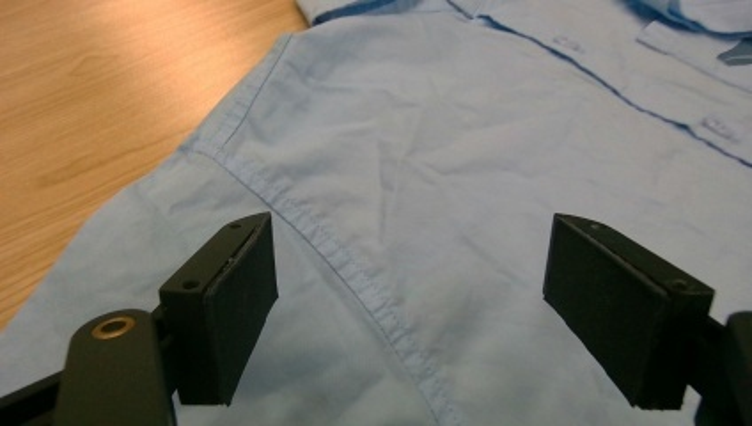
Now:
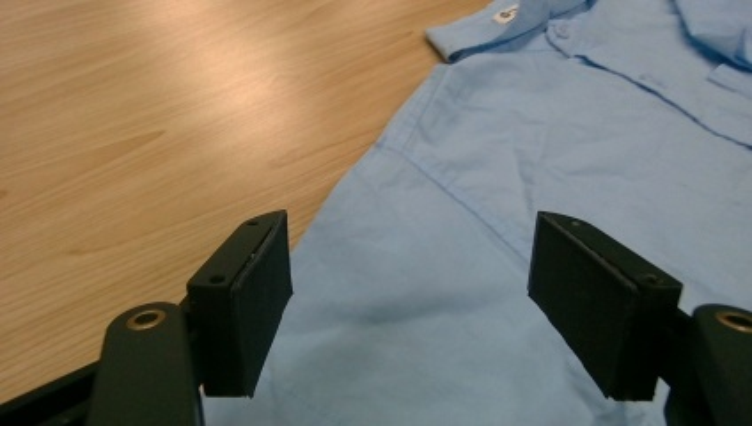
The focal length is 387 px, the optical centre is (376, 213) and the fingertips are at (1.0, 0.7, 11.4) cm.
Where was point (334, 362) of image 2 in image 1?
out of view
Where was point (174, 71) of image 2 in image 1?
out of view
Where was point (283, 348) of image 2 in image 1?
out of view
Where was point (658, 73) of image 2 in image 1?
[577, 35]
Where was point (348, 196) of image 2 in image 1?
[110, 228]
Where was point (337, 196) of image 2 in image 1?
[92, 229]
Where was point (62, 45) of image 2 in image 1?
out of view
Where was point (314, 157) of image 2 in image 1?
[106, 167]
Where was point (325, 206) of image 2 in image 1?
[71, 246]
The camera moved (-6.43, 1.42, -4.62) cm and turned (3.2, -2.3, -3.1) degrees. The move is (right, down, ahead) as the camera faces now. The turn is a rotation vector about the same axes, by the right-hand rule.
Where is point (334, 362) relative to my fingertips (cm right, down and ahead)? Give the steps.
In image 1: out of view, so can't triangulate
Estimated depth: about 13.6 cm
Right of the camera = (x - centre x) * depth / focal length = (334 - 376) * 13.6 / 387 = -1.5 cm
Down from the camera = (y - centre y) * depth / focal length = (362 - 213) * 13.6 / 387 = 5.2 cm
From the fingertips = (right, down, depth) - fingertips = (-1.5, 5.2, 13.6) - (1.0, 0.7, 11.4) = (-2.5, 4.5, 2.2) cm
Between the fingers? no
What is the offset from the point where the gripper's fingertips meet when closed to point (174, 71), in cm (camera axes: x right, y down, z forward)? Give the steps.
In image 1: out of view, so can't triangulate
Estimated depth: about 23.1 cm
Right of the camera: about -12.2 cm
Down from the camera: about -8.6 cm
From the fingertips = (right, down, depth) - fingertips = (-12.2, -8.6, 23.1) - (1.0, 0.7, 11.4) = (-13.2, -9.3, 11.7) cm
Between the fingers? no
